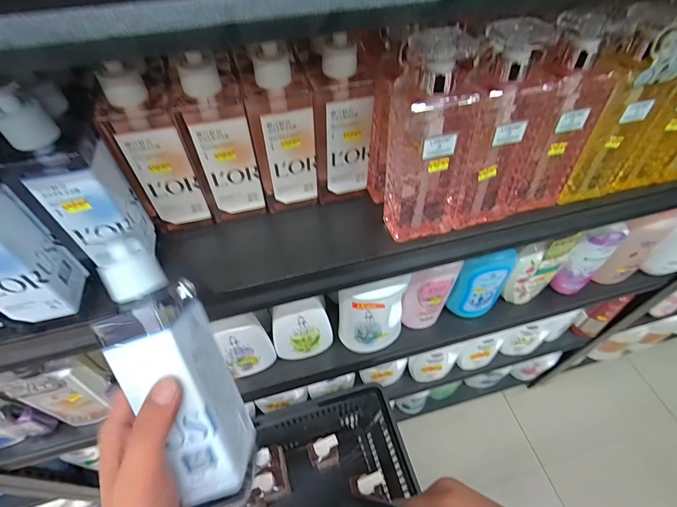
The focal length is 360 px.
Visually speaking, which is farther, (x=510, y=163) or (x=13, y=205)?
(x=510, y=163)

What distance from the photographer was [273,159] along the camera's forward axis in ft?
1.36

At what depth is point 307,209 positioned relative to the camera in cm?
50.7

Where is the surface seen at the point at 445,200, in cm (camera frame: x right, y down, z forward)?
(12.2, -6.1, 41.5)

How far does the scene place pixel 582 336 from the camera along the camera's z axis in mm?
1071

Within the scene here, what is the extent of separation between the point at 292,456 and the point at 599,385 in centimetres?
131.1

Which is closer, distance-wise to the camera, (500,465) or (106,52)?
(106,52)

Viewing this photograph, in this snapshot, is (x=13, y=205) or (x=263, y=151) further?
(x=263, y=151)

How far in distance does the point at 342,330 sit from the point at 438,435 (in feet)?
3.65

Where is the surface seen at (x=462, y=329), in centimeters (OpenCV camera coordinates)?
(28.0, 17.3, 82.1)

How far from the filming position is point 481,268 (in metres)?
0.64

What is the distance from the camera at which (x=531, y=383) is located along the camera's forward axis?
150.3 cm

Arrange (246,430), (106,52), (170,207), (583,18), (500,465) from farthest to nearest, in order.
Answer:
(500,465) > (170,207) > (583,18) > (246,430) > (106,52)

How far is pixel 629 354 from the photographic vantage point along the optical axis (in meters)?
1.47

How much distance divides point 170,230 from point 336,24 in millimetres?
359

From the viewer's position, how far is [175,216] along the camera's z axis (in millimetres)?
447

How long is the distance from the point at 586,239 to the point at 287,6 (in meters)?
0.67

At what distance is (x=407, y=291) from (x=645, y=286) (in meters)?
0.59

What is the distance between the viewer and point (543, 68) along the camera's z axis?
0.38m

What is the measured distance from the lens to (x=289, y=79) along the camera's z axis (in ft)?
1.19

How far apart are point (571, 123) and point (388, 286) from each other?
1.069ft

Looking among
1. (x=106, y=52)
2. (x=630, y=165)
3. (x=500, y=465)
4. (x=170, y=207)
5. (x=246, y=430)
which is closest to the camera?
(x=106, y=52)

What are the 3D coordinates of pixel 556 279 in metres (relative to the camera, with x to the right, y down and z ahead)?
(0.458, 0.054, 0.762)
